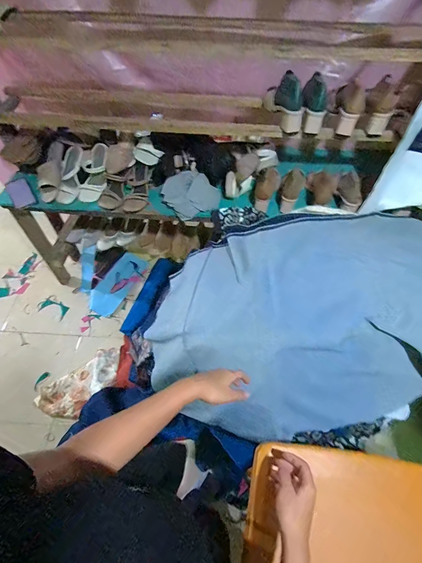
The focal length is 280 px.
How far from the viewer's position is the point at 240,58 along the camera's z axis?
3.452ft

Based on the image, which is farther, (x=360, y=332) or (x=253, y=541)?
(x=360, y=332)

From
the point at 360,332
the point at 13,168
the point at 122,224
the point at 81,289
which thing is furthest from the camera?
the point at 81,289

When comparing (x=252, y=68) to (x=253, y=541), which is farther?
(x=252, y=68)

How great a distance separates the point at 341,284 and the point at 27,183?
120.4 cm

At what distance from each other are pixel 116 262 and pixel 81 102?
2.552ft

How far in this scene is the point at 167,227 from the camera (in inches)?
58.00

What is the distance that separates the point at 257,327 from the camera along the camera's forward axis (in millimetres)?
697

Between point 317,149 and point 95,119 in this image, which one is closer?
point 95,119

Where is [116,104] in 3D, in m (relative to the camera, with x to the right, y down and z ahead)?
(-0.349, -0.656, 1.050)

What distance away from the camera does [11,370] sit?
4.640 ft

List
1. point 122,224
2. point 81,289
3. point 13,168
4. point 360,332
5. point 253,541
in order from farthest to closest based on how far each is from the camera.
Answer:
point 81,289
point 122,224
point 13,168
point 360,332
point 253,541

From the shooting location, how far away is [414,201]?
0.94 metres

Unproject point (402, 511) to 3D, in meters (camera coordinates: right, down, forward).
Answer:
(0.355, 0.425, 0.524)

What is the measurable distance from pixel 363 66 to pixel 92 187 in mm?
1077

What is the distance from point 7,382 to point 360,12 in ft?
6.82

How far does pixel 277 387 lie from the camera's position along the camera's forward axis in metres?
0.69

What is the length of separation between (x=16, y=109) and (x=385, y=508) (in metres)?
1.54

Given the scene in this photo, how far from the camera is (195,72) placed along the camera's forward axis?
106.8 centimetres

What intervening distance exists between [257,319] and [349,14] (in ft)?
3.44

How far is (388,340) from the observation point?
662 millimetres

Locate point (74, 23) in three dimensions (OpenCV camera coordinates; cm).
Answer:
(-41.3, -78.3, 85.8)

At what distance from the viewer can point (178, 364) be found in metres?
0.83
